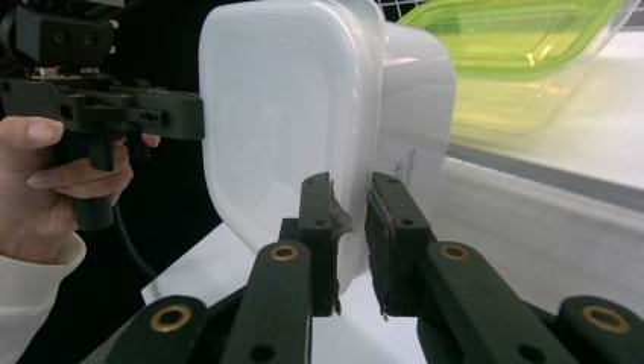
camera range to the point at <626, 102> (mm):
191
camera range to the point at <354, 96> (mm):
93
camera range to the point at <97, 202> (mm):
238
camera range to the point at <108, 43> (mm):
232
